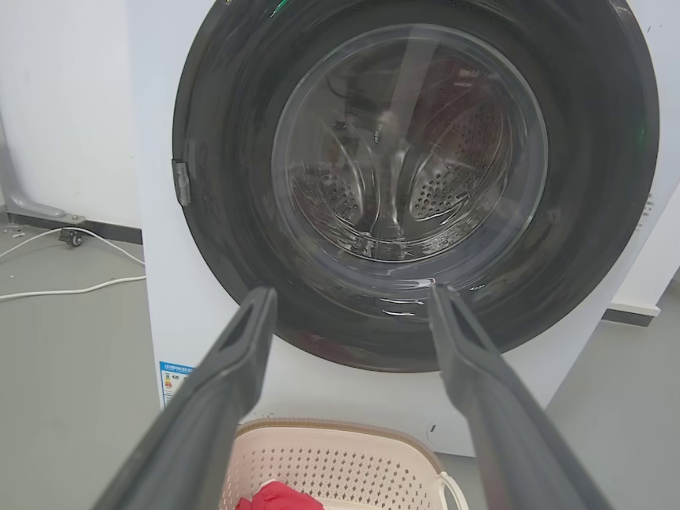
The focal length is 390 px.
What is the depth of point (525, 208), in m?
0.449
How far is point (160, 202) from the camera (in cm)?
45.1
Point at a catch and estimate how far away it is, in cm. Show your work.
Pixel: (180, 182)
Endpoints: (179, 162), (184, 205)
Apparent size = sqrt((184 - 179)**2 + (205 - 162)**2) = 43 px
Actual size ~ 4.5 cm
Distance = focal length * actual size / apparent size = 390 * 4.5 / 43 = 40.8 cm
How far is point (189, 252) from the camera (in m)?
0.485
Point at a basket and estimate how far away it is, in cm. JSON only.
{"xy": [331, 466], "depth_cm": 56.1}
